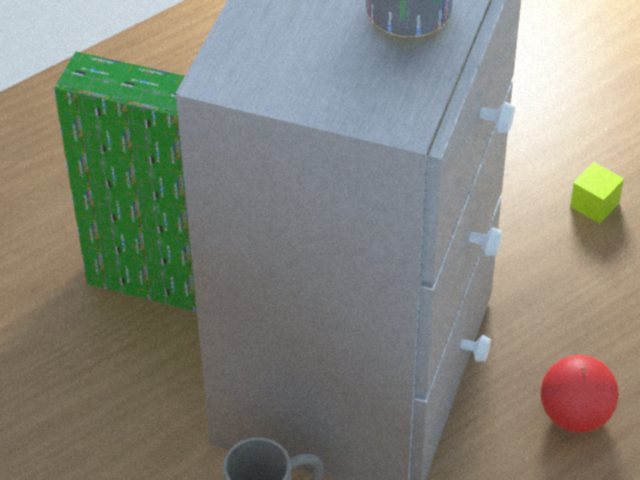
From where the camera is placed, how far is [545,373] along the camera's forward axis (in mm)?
1926

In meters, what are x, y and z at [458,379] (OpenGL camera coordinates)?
(0.147, -0.148, -1.893)

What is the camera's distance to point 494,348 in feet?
6.39

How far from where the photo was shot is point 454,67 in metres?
1.50

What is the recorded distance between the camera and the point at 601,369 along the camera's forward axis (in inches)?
72.54

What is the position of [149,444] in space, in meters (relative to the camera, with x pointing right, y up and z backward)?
(-0.178, -0.214, -1.871)

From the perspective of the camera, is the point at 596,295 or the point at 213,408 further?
the point at 596,295

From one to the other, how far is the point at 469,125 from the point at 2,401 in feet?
2.14

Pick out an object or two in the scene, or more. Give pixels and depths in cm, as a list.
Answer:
- cube (596,192): 204.1 cm

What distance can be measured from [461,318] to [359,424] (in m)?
0.15

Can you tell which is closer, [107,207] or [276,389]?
[276,389]

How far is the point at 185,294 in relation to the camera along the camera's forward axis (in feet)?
6.45

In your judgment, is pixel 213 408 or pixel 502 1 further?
pixel 213 408

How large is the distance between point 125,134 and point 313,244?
12.49 inches

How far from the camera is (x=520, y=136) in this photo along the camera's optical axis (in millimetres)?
2157

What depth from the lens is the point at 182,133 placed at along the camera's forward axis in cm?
151.5

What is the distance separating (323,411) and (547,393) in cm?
24.8

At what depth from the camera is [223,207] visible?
1.57 metres
